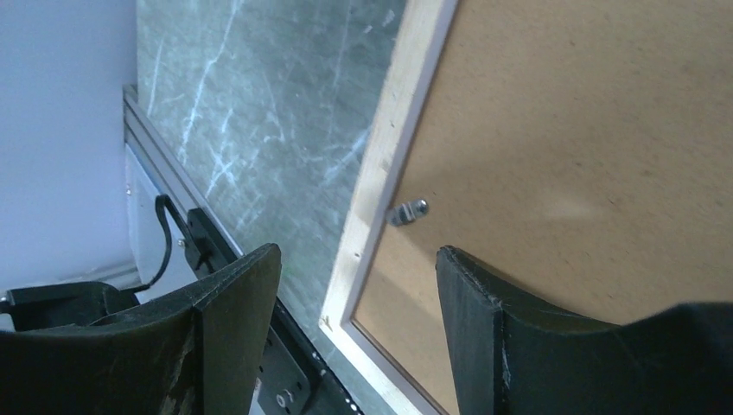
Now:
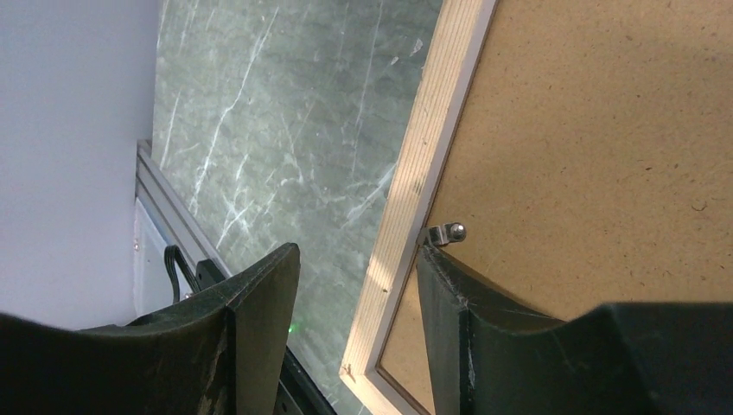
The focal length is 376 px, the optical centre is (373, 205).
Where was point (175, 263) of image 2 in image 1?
[166, 211]
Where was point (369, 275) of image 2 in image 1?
[344, 236]
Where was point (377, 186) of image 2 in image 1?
[351, 149]
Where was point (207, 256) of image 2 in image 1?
[197, 204]
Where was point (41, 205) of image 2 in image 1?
[31, 149]
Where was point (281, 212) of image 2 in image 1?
[264, 167]
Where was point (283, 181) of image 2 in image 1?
[266, 139]
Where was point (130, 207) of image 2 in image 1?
[121, 153]
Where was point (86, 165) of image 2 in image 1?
[72, 110]
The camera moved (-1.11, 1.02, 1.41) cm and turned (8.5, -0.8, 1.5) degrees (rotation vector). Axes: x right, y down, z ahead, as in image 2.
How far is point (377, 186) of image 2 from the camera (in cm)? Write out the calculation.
Match in image 1: (351, 149)
Lens distortion: small
Without the rotation = (351, 149) rotated by (-8.5, 0.8, -1.5) degrees = (356, 206)
Disparity in x = 356 - 377 = -21 px
Pixels from centre = 356 - 373 = -17 px
Depth = (focal length * move right - pixels from centre * move ahead) / disparity = (376 * (-1.11) - (-17) * 1.41) / (-21) = (-417.36 - (-23.97)) / (-21) = -393.39 / (-21) = 18.7 cm
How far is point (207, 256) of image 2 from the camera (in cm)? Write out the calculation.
Match in image 1: (197, 204)
Lens distortion: small
Without the rotation = (197, 204) rotated by (-8.5, 0.8, -1.5) degrees = (202, 265)
Disparity in y = 265 - 256 = 9 px, too small to triangulate
Depth by eye ≈ 33.8 cm
